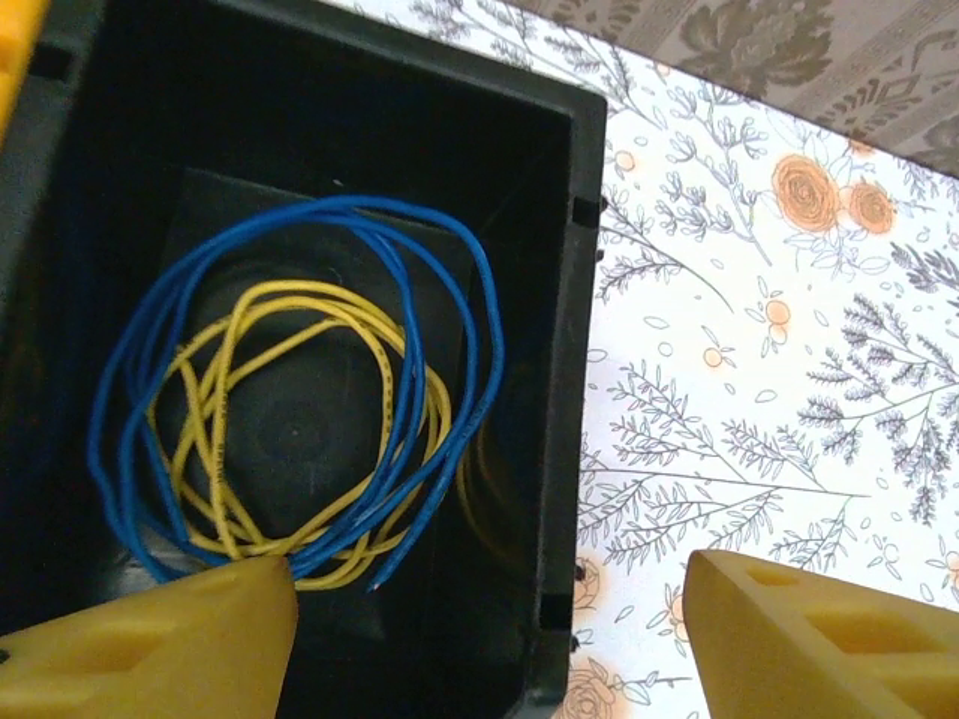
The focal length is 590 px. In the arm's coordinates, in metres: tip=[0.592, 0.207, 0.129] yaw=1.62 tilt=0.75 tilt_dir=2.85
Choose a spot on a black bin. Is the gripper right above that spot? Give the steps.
Black bin: at (171, 120)
Spot straight below the gripper: (406, 554)
Offset right in the image ≈ -0.072 m
Offset up in the image ≈ 0.122 m
Image right, in the arm's axes = (cos(yaw), sin(yaw)) = (cos(1.62), sin(1.62)) = (-0.049, 0.999)
Image up, in the arm's axes = (-sin(yaw), cos(yaw)) = (-0.999, -0.049)
Move = offset right × image right + offset up × image up = -0.072 × (-0.049, 0.999) + 0.122 × (-0.999, -0.049) = (-0.118, -0.078) m
New position = tip + move = (0.592, 0.207) + (-0.118, -0.078) = (0.474, 0.129) m
Distance to move = √((-0.118)² + (-0.078)²) = 0.141 m
Lined up (within 0.02 m)? 0.141 ≥ 0.02, so no
